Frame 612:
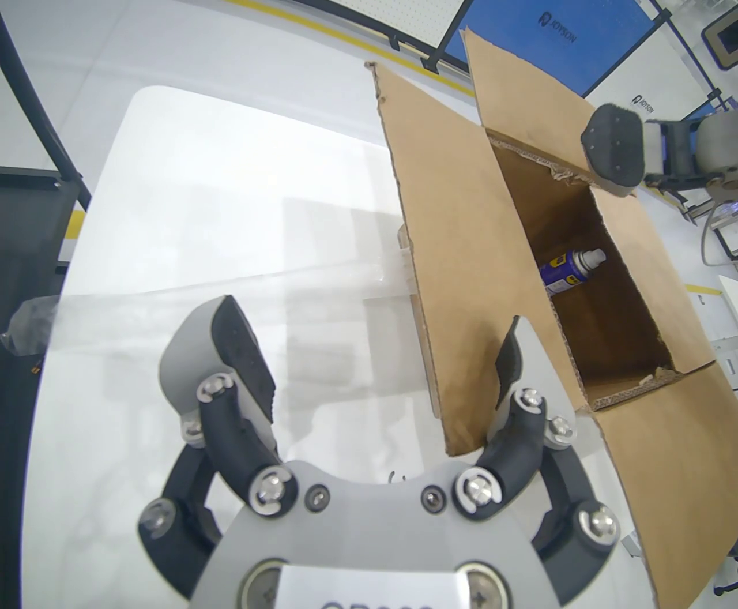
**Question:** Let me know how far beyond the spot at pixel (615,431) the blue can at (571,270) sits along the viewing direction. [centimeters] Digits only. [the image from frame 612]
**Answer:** 18.4

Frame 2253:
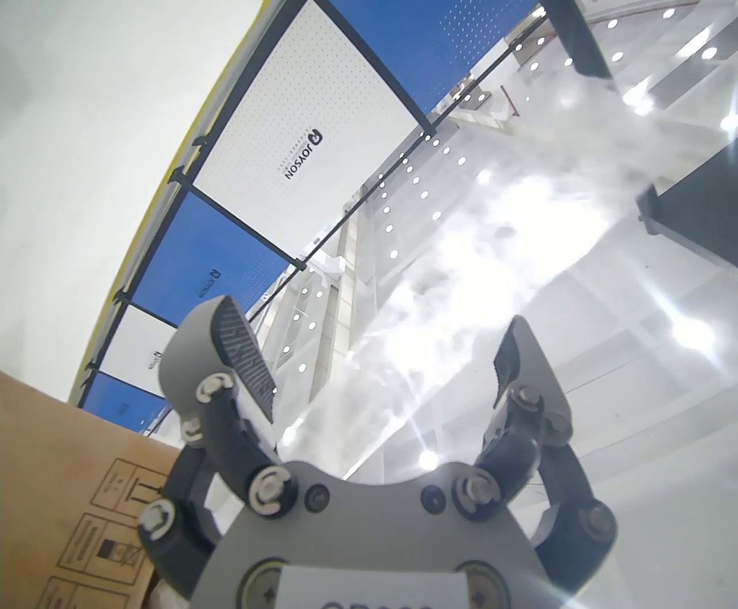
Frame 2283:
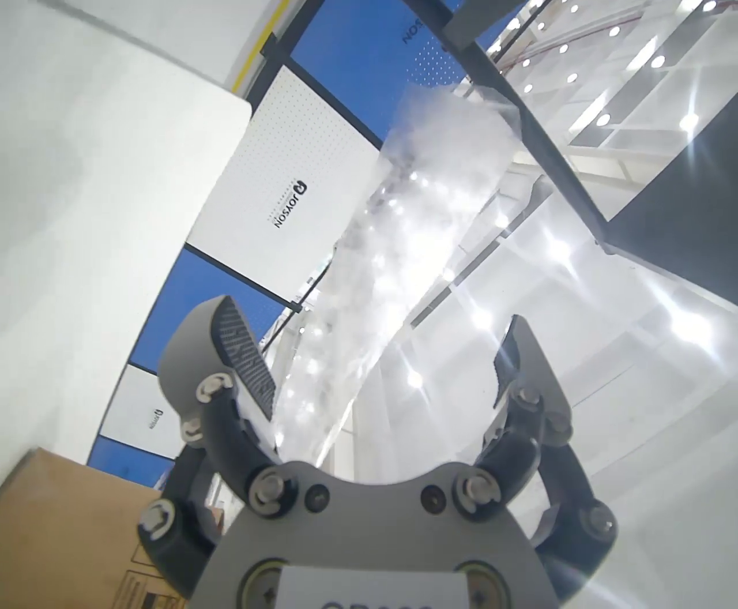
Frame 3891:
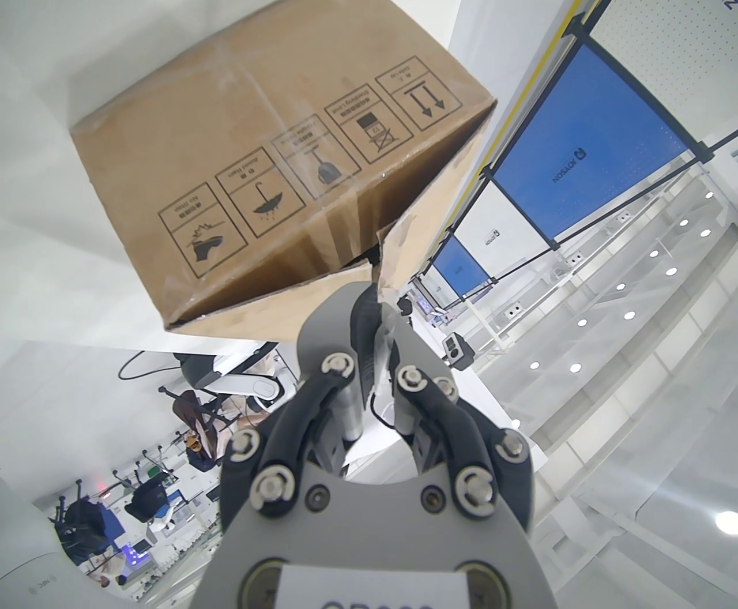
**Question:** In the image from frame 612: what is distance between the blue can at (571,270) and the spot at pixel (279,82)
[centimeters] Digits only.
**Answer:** 160.0

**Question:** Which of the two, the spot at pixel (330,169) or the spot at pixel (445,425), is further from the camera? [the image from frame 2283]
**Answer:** spot at pixel (445,425)

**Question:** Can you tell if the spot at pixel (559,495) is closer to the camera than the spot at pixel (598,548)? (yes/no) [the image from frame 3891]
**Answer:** no

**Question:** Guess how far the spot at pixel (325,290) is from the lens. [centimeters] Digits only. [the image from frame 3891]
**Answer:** 17.2

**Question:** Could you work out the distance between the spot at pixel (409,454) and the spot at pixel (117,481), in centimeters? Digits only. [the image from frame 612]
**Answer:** 23.2

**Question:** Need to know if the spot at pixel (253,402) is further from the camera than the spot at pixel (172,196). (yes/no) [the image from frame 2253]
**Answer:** no

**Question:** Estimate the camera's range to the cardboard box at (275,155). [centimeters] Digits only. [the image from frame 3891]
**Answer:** 15.8

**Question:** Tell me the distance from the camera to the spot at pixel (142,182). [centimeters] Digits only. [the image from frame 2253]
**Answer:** 21.9

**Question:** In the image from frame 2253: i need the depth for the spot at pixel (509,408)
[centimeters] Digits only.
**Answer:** 7.8

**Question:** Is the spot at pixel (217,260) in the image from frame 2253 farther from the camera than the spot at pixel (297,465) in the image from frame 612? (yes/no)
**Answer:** yes

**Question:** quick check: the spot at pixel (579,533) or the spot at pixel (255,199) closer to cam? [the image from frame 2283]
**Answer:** spot at pixel (579,533)

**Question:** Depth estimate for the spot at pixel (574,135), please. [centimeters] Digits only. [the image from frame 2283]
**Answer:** 432.3

